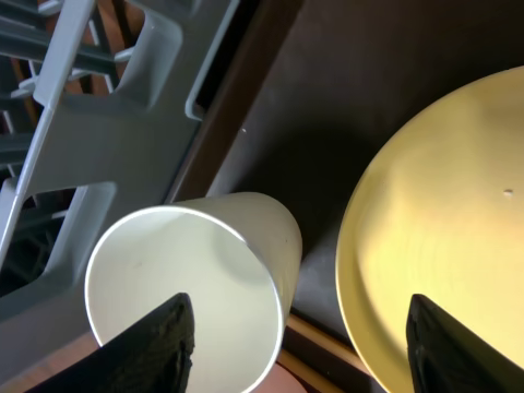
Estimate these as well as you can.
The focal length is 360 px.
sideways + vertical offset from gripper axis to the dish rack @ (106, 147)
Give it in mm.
Shift 73 mm left and 31 mm up.
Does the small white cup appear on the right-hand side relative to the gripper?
No
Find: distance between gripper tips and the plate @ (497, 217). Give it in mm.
The gap is 128 mm.
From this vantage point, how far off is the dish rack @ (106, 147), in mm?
That's 135 mm.
